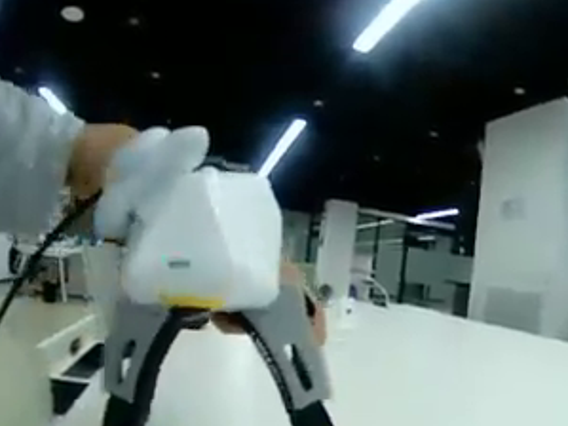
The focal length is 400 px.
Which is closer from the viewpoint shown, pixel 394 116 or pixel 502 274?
pixel 502 274

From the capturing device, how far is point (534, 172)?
99.45 inches

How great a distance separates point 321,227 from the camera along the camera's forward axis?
213.09 inches

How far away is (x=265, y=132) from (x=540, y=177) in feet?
9.817

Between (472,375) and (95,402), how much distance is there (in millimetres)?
543

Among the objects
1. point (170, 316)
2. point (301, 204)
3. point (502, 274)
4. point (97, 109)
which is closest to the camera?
point (170, 316)

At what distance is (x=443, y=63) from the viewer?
2.768 meters

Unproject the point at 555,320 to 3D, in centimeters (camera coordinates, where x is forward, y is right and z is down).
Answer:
(205.1, 171.4, 67.7)

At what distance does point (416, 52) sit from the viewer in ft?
8.958

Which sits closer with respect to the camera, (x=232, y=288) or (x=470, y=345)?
(x=232, y=288)

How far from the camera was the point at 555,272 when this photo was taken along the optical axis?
2115 millimetres

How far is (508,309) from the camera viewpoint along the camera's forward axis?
2.254 m

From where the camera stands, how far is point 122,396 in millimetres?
190

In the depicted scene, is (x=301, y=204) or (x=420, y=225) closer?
(x=420, y=225)

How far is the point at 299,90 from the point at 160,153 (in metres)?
3.624

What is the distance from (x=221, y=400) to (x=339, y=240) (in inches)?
210.49

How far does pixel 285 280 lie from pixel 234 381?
331 millimetres

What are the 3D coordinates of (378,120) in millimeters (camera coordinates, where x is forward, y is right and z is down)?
(3863, 907, -936)

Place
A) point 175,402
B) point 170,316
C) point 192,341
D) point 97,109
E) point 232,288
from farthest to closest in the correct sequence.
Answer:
point 97,109 > point 192,341 > point 175,402 > point 170,316 > point 232,288

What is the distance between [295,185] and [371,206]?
1.062m

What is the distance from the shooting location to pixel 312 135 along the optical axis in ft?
14.600

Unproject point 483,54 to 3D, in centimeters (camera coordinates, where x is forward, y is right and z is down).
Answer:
(251.0, 135.2, -122.5)

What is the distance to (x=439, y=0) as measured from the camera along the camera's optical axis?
7.048 ft
